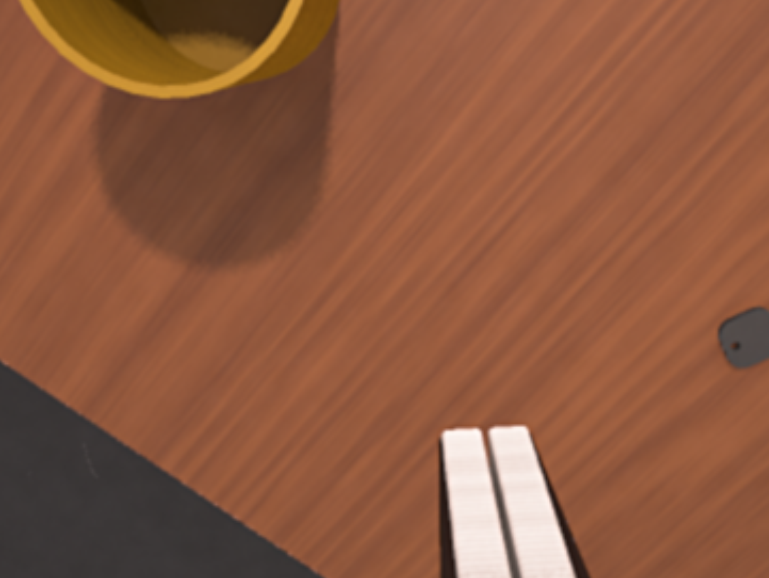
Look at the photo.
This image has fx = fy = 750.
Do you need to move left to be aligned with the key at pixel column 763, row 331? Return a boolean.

False

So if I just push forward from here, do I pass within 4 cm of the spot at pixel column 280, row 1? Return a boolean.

False

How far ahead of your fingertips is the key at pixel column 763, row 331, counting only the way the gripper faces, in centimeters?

18.6 cm or so.

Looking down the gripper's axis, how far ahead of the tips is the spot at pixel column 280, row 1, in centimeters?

The spot at pixel column 280, row 1: 19.1 cm.

